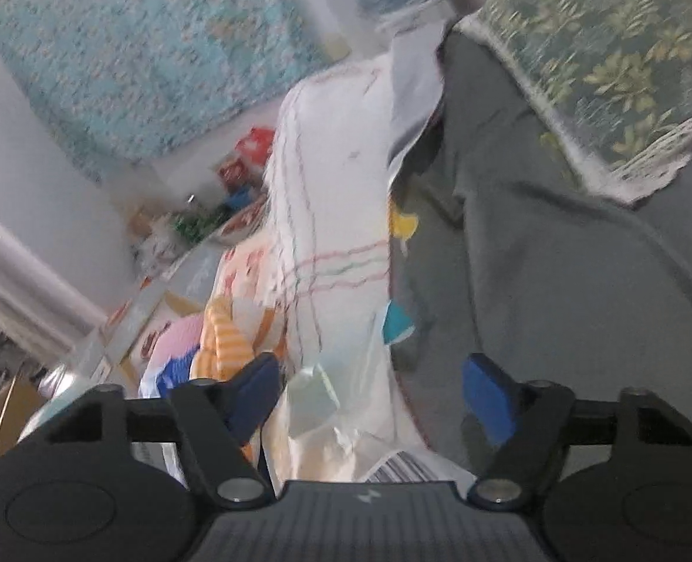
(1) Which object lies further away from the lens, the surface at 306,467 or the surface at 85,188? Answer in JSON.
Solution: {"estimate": "surface at 85,188"}
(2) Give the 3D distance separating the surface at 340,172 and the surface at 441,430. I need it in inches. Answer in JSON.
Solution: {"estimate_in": 8.2}
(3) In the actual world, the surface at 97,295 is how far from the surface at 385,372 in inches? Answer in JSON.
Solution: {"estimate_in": 81.7}
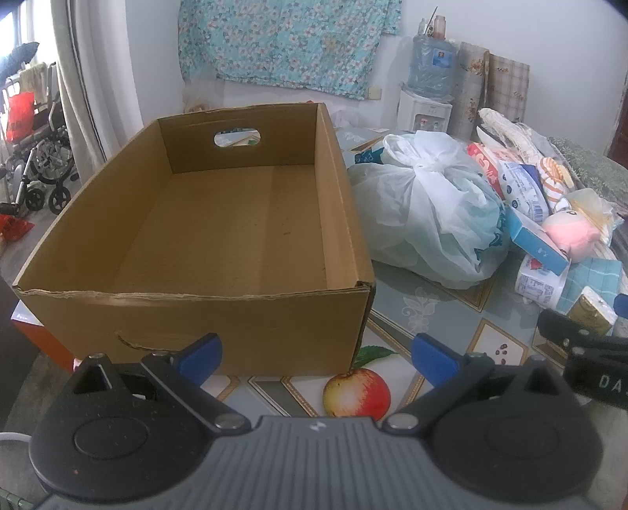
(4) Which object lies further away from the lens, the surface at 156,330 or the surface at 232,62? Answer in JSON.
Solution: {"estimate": "surface at 232,62"}
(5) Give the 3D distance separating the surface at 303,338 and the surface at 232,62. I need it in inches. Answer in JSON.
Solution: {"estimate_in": 73.6}
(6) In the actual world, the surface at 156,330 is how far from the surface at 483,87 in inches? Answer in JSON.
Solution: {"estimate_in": 79.7}
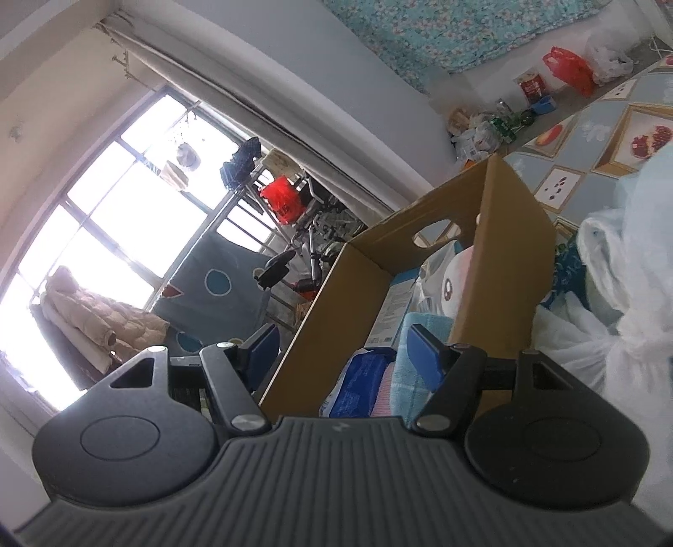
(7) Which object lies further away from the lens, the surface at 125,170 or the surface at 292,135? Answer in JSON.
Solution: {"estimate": "surface at 125,170"}
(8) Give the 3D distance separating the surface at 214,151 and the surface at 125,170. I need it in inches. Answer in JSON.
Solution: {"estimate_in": 34.6}
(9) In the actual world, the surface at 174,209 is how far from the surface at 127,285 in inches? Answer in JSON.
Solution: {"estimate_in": 31.1}
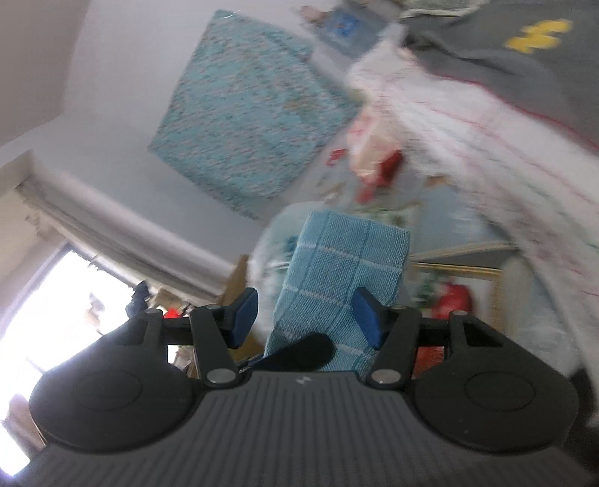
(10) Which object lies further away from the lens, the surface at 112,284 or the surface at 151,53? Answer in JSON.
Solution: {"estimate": "surface at 112,284"}
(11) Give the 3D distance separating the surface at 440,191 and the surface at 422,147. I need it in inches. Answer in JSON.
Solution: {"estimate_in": 2.2}
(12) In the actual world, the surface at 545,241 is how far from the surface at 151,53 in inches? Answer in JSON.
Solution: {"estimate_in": 95.4}
